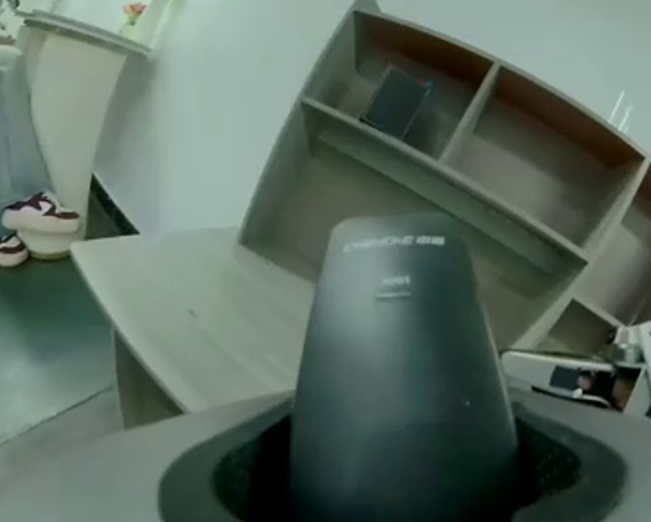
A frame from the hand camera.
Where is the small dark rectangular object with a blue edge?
in an upper shelf compartment
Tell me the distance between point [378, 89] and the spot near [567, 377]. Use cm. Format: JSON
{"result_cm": 49.7}
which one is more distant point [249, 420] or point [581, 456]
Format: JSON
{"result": "point [249, 420]"}
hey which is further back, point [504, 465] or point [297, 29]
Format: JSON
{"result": "point [297, 29]"}
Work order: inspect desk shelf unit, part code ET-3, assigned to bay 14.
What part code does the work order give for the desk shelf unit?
ET-3
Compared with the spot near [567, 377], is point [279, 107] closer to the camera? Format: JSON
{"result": false}
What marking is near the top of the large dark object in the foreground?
pale lettering
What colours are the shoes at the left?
white and dark maroon
